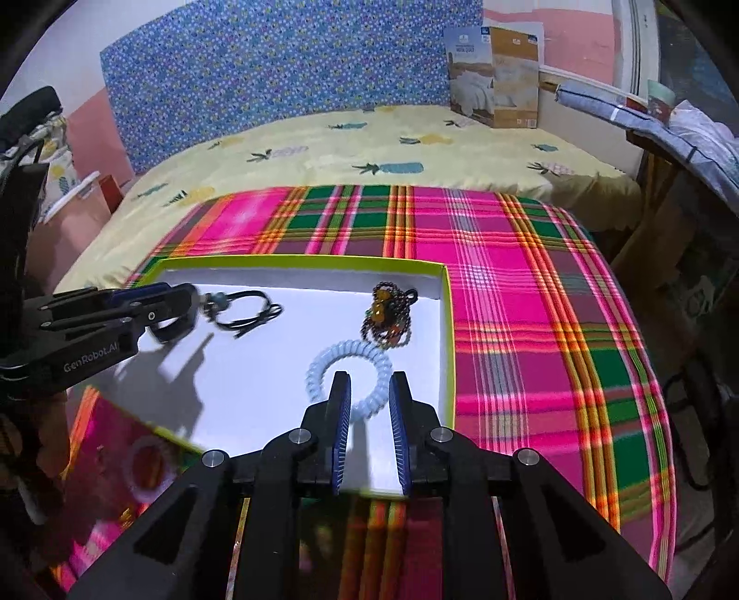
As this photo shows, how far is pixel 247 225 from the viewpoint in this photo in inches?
12.51

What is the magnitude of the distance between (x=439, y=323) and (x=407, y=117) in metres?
1.22

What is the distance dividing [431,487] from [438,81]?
5.443 ft

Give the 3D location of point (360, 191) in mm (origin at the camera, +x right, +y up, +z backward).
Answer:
(-9, 156, -351)

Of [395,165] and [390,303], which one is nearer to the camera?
[390,303]

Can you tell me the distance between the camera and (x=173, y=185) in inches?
28.69

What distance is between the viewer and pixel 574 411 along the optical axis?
14.2 cm

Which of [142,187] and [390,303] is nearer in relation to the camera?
[390,303]

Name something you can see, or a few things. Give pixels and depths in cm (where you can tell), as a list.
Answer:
- brown beaded bracelet (388, 319)
- teal bead (219, 301): 21.4 cm
- plaid cloth (531, 300): 20.8 cm
- pale blue spiral hair tie (347, 365)
- pale ring (148, 466)

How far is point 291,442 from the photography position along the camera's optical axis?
0.07 metres

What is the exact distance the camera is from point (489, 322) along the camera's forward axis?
0.20 metres

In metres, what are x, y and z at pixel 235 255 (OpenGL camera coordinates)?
(-0.112, 0.046, -0.221)

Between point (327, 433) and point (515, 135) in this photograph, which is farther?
point (515, 135)

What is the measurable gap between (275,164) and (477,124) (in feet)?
2.98

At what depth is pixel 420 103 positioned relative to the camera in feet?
3.89

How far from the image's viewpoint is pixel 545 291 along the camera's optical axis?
213mm

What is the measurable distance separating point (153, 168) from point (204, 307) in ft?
4.47

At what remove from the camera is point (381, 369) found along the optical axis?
17.2 cm
